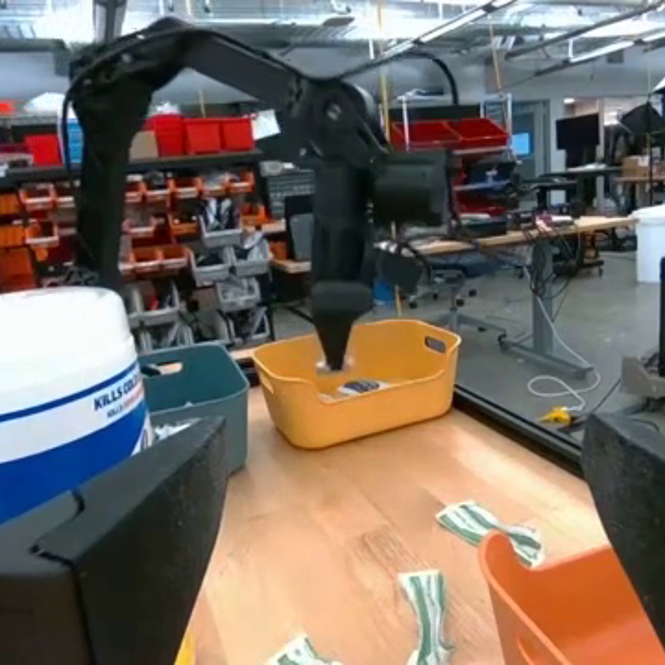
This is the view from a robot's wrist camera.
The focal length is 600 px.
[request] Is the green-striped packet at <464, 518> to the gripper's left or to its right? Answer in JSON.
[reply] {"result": "right"}
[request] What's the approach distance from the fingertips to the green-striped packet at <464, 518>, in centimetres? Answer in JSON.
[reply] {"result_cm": 26.9}
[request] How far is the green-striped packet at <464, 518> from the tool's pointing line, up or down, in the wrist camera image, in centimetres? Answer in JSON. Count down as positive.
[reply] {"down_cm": 22.5}
